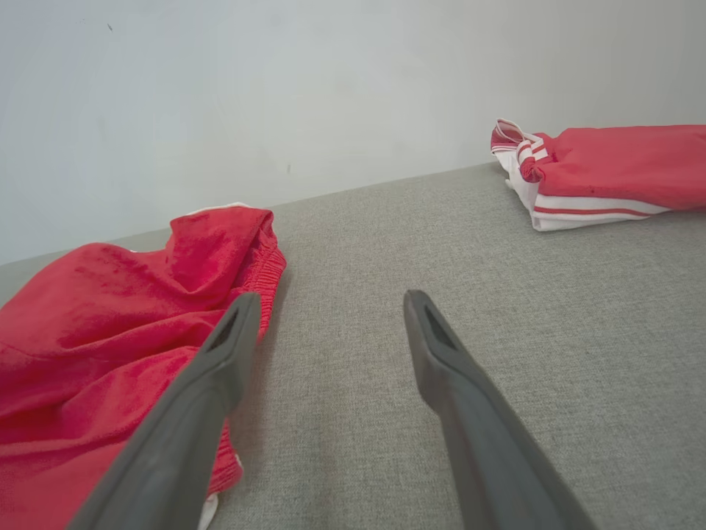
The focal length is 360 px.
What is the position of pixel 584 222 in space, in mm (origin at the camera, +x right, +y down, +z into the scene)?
(161, -29, 254)

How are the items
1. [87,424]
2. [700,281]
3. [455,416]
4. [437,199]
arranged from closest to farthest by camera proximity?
[455,416] < [87,424] < [700,281] < [437,199]

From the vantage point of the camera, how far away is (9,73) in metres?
0.537

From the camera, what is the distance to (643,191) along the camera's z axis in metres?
0.239

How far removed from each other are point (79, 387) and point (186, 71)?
1.683 feet

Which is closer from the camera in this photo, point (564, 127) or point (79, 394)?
point (79, 394)

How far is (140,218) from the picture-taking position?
25.36 inches

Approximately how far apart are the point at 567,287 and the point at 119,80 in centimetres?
64.9

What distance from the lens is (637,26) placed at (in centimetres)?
50.2

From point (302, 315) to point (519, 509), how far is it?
0.195m

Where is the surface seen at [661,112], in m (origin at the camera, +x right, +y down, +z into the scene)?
(0.465, -0.229, 0.550)

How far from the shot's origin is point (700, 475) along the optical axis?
127mm

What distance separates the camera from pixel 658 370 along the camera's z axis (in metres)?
0.164

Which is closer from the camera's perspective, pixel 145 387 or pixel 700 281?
pixel 145 387

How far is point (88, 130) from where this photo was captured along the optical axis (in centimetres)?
57.5

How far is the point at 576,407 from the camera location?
158 mm

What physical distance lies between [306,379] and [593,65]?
602 mm

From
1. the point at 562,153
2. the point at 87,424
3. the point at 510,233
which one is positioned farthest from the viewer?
the point at 562,153

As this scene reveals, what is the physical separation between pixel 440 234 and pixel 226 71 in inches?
17.27

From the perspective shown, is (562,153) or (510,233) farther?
(562,153)

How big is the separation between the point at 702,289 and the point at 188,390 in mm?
262

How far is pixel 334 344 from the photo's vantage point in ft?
0.703

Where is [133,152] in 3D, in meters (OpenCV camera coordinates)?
(-0.360, -0.184, 0.591)
